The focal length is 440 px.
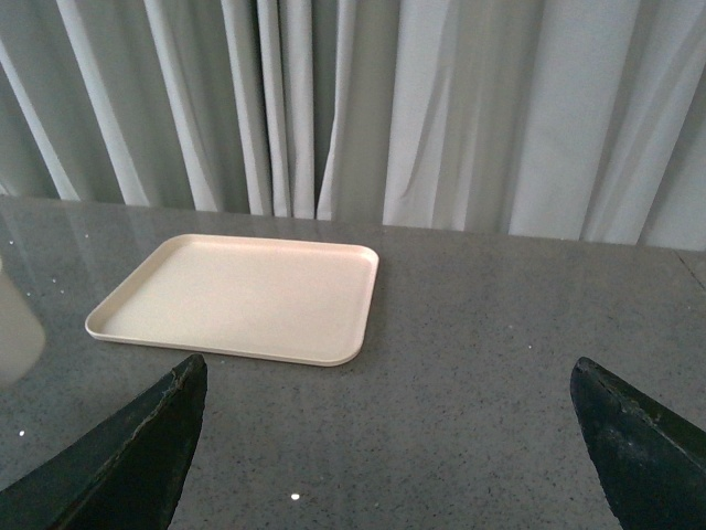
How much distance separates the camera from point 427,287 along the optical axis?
54.1cm

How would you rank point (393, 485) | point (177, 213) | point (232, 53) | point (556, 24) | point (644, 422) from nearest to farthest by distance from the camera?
point (644, 422)
point (393, 485)
point (556, 24)
point (232, 53)
point (177, 213)

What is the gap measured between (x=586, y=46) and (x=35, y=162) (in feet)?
2.927

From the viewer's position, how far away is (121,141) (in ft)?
2.260

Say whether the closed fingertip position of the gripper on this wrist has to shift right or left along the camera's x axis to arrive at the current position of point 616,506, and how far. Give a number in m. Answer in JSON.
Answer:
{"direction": "right", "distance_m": 0.043}

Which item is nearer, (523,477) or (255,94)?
(523,477)

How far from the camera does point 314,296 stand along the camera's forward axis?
52.6 centimetres

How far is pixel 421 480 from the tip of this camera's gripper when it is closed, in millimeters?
267

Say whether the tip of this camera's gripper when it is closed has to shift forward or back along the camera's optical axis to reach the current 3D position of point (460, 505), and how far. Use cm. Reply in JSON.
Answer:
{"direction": "forward", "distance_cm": 21.1}

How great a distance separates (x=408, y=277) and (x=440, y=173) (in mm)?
156

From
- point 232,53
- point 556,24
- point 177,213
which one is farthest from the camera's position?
point 177,213

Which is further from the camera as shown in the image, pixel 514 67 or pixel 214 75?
pixel 214 75

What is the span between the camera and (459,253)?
61.3 centimetres

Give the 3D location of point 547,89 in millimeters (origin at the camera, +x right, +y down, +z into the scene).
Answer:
(234, -217, 525)

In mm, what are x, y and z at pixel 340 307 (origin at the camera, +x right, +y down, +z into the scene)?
(-15, 43, 507)

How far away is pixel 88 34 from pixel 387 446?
65.8cm

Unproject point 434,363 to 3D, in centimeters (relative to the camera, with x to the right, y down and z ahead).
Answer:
(7.9, 9.1, 43.0)

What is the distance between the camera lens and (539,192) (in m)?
0.598

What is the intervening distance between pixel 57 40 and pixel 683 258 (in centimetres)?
95.1

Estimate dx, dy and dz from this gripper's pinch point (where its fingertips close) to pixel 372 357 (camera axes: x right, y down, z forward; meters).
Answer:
(0.011, 0.064, 0.337)

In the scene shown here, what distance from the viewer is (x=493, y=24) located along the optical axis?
0.501 meters

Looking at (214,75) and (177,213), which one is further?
(177,213)

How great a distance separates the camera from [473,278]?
558 millimetres

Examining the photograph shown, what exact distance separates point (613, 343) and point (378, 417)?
0.265 m

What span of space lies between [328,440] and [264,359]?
11.6 centimetres

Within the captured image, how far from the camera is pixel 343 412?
0.382 meters

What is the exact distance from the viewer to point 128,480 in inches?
2.75
